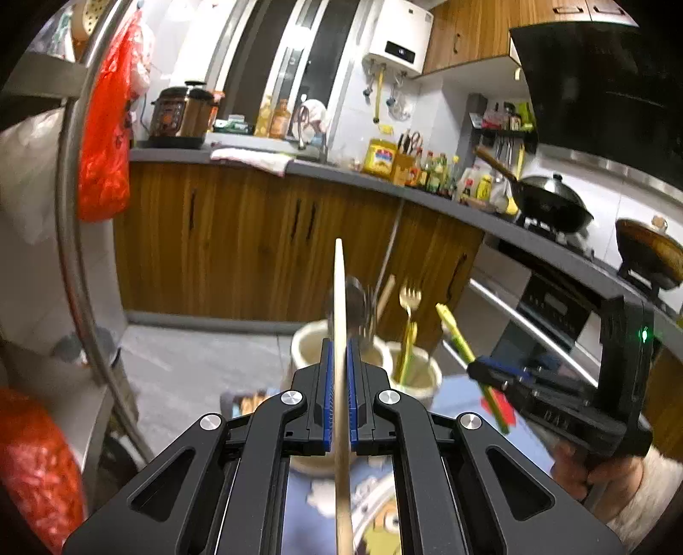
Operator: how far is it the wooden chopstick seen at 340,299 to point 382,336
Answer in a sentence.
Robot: The segment joining the wooden chopstick seen at 340,299 and point 382,336 has a length of 107.4 centimeters.
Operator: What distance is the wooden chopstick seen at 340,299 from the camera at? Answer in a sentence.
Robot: The wooden chopstick seen at 340,299 is at a depth of 14.5 centimeters.
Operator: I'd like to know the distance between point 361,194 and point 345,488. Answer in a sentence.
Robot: As the crow flies, point 361,194 to point 345,488 is 103.8 centimeters.
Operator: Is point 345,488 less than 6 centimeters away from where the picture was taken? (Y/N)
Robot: N
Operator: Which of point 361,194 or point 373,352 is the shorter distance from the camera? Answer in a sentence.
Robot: In the depth comparison of point 361,194 and point 373,352, the closer one is point 373,352.
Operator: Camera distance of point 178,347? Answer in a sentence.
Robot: By my estimate, point 178,347 is 96.1 centimeters from the camera.
